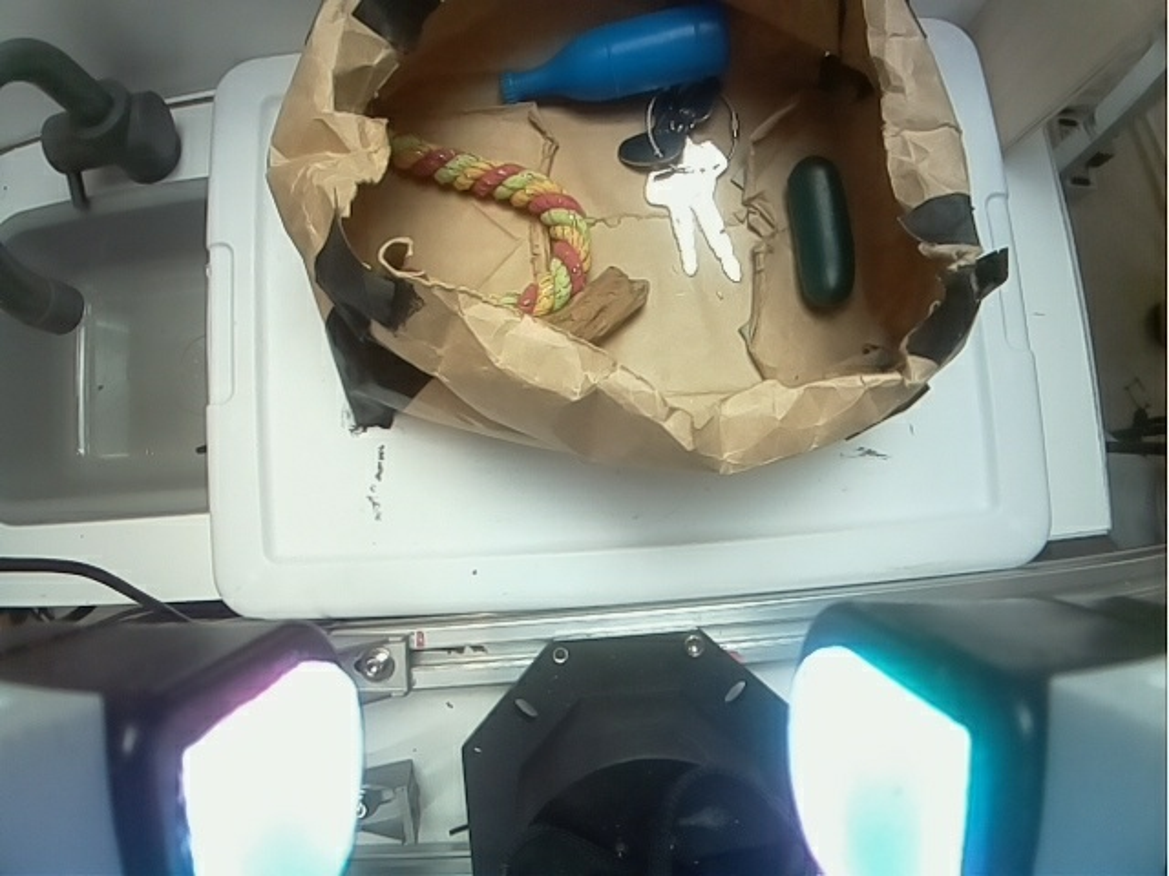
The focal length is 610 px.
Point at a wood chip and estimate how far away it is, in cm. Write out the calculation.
Location: (605, 305)
Edges: (585, 287), (618, 328)
Apparent size = √((618 - 585)² + (328 - 287)²) = 53 px
True size ≈ 2.5 cm
Distance from the camera = focal length · true size / apparent size = 610 · 2.5 / 53 = 28.8 cm
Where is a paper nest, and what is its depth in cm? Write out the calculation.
Location: (731, 429)
Edges: (291, 237), (979, 237)
Apparent size = 979 - 291 = 688 px
True size ≈ 22.8 cm
Distance from the camera = focal length · true size / apparent size = 610 · 22.8 / 688 = 20.2 cm
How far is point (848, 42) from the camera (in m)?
0.231
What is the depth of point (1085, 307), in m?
0.291
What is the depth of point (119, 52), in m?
0.292
